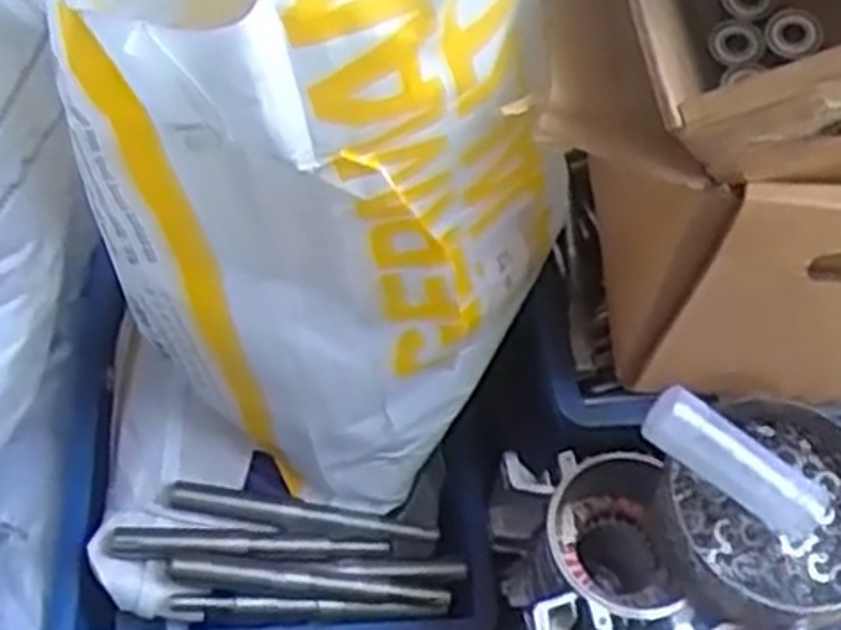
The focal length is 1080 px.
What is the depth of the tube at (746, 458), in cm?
61.1
